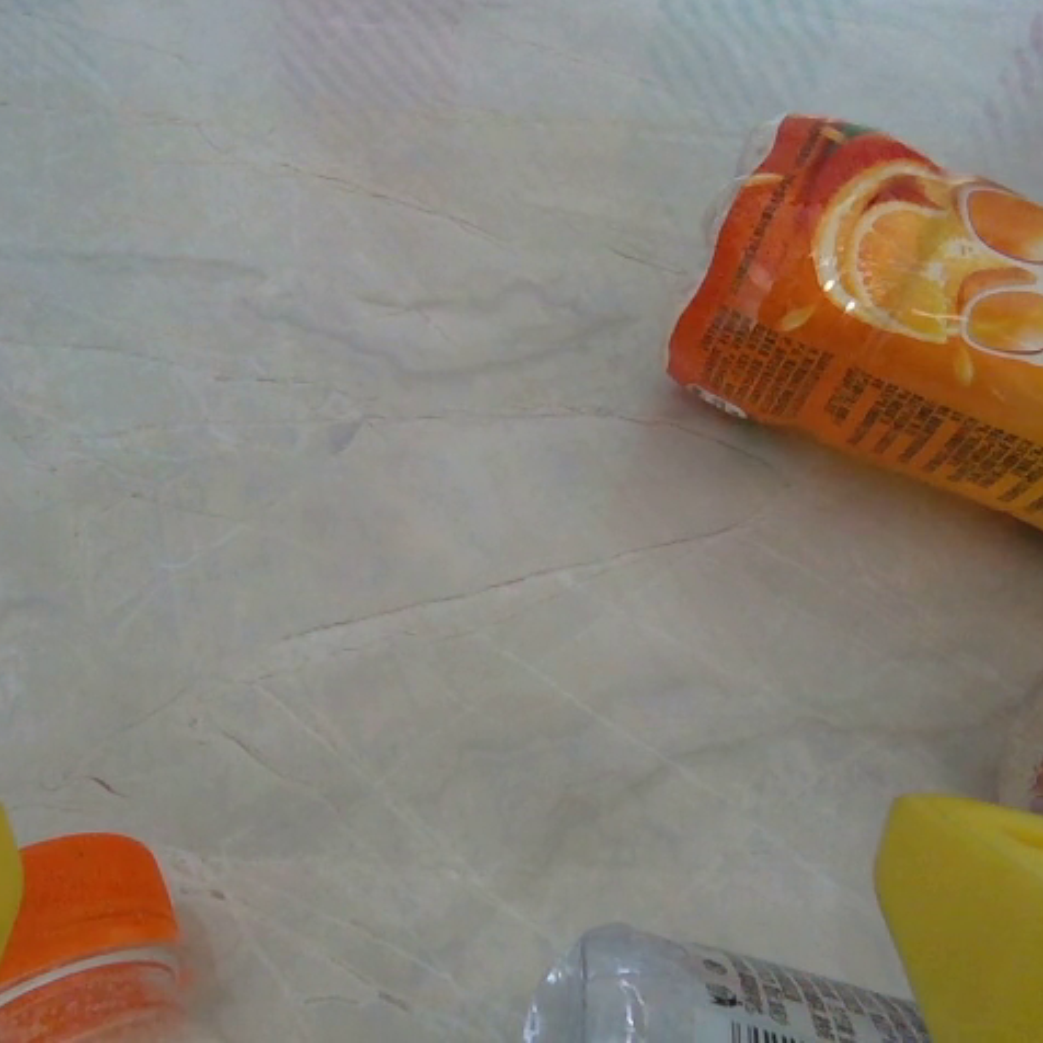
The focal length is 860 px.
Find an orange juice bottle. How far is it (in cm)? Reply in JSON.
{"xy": [945, 353], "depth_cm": 15.6}
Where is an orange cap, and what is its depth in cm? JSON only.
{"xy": [82, 936], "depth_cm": 10.4}
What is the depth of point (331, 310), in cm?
22.1
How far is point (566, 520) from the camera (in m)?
0.186
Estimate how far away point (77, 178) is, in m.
0.248
